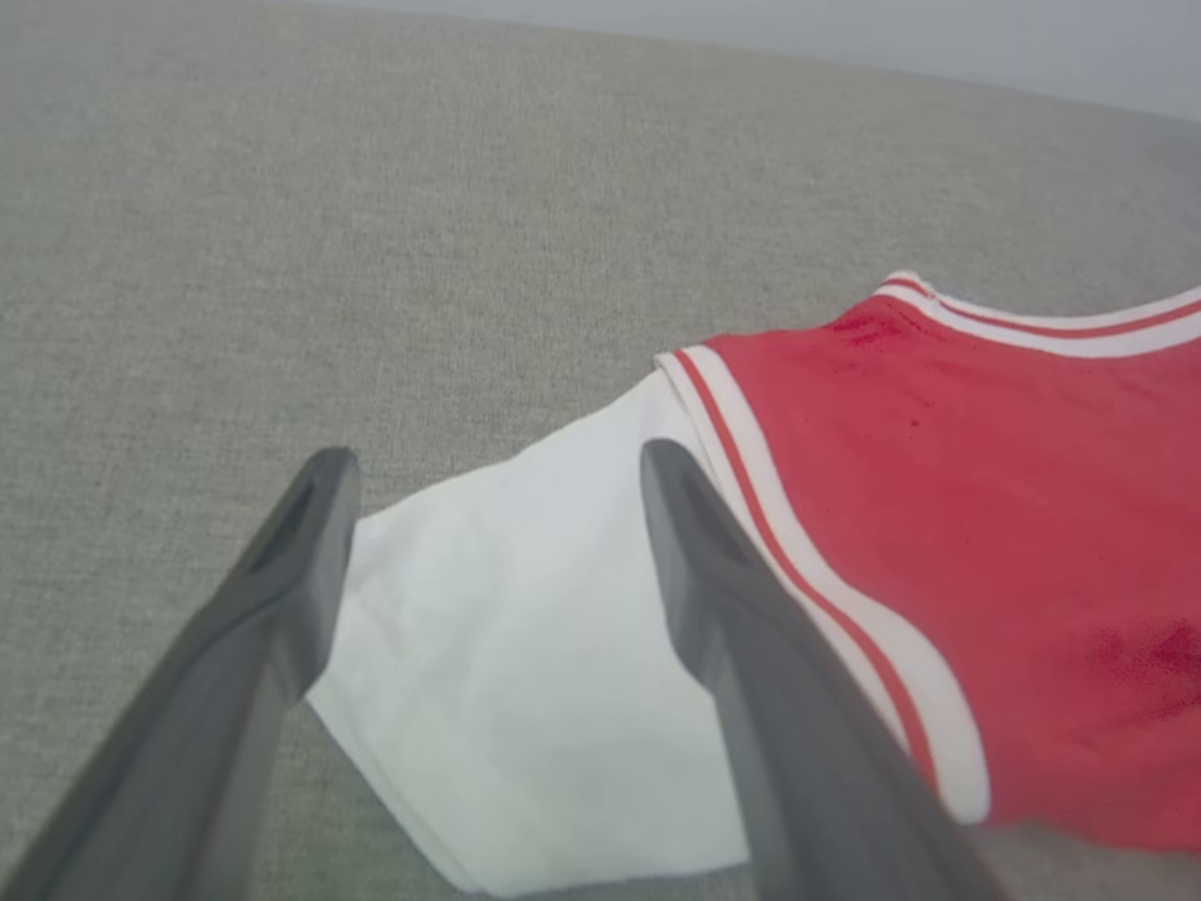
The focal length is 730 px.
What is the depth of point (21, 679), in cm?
15.2
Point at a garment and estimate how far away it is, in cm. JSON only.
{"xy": [1119, 522], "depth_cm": 19.6}
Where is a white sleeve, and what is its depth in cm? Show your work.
Pixel: (510, 701)
Endpoints: (490, 467), (541, 889)
Size in the image = sqrt((541 - 490)**2 + (889 - 467)**2) = 425 px
True size ~ 9.2 cm
Depth = focal length * true size / size in the image = 730 * 9.2 / 425 = 15.8 cm
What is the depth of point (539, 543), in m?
0.178
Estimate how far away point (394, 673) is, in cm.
16.0
